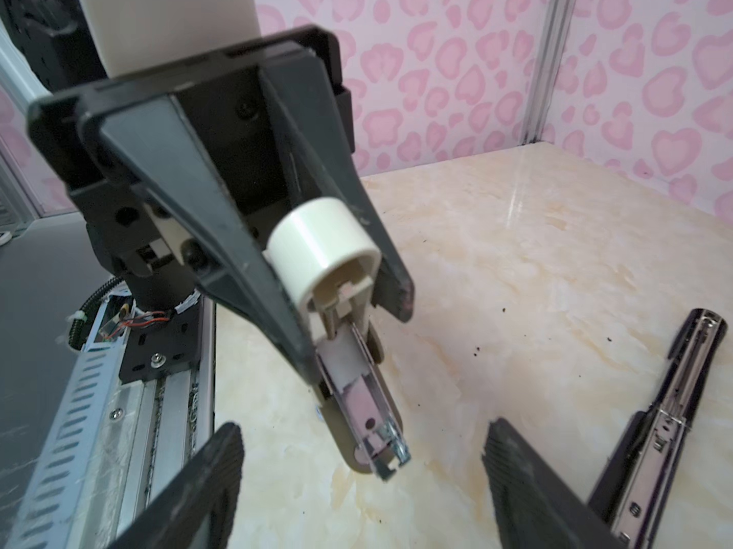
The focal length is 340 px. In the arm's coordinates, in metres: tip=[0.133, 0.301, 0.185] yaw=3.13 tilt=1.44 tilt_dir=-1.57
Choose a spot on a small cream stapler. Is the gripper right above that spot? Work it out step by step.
Small cream stapler: at (322, 244)
Where the gripper would land: (357, 438)
Gap right in the image ≈ -0.004 m
Gap up in the image ≈ 0.008 m
Image right, in the arm's axes = (cos(yaw), sin(yaw)) = (cos(3.13), sin(3.13)) = (-1.000, 0.012)
Image up, in the arm's axes = (-sin(yaw), cos(yaw)) = (-0.012, -1.000)
Move = gap right × image right + gap up × image up = -0.004 × (-1.000, 0.012) + 0.008 × (-0.012, -1.000) = (0.004, -0.008) m
Goal = tip + move = (0.133, 0.301) + (0.004, -0.008) = (0.137, 0.293) m
Distance to move = √(0.004² + (-0.008)²) = 0.009 m
Lined up (within 0.02 m)? 0.009 < 0.02, so yes
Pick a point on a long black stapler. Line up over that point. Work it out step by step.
Long black stapler: at (660, 424)
Where the gripper would land: (357, 438)
Gap right in the image ≈ 0.211 m
Gap up in the image ≈ 0.085 m
Image right, in the arm's axes = (cos(yaw), sin(yaw)) = (cos(3.13), sin(3.13)) = (-1.000, 0.012)
Image up, in the arm's axes = (-sin(yaw), cos(yaw)) = (-0.012, -1.000)
Move = gap right × image right + gap up × image up = 0.211 × (-1.000, 0.012) + 0.085 × (-0.012, -1.000) = (-0.212, -0.082) m
Goal = tip + move = (0.133, 0.301) + (-0.212, -0.082) = (-0.079, 0.219) m
Distance to move = √((-0.212)² + (-0.082)²) = 0.227 m
Lined up before the move (within 0.02 m)? 0.227 ≥ 0.02, so no
